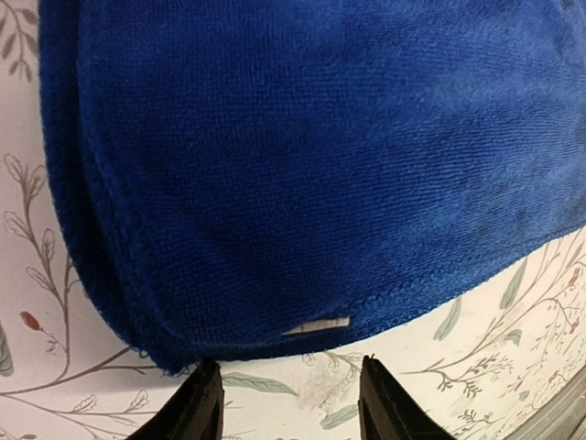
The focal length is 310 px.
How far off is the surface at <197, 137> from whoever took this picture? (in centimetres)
6.4 cm
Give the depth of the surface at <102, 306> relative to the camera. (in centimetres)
6.4 cm
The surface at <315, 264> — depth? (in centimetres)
7.8 cm
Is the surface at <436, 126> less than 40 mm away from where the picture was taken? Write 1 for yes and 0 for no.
0
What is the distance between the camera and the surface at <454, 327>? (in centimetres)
12.0 cm
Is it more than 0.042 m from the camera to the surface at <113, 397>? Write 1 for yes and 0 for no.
1
